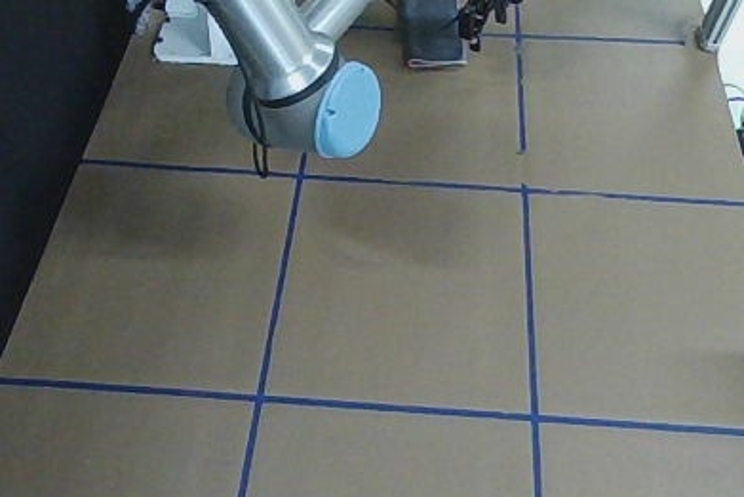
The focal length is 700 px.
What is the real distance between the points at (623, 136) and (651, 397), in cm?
49.7
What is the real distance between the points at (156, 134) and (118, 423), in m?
0.54
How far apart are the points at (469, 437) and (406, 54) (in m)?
0.76
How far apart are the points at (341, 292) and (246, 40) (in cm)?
48.2
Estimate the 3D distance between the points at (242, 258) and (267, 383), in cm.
22.2
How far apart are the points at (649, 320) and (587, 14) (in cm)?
71.9
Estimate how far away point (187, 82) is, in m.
1.38
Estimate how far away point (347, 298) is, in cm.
111.5
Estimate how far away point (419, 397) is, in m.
1.02
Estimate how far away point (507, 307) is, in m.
1.11
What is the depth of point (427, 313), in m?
1.10
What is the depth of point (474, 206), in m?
1.21
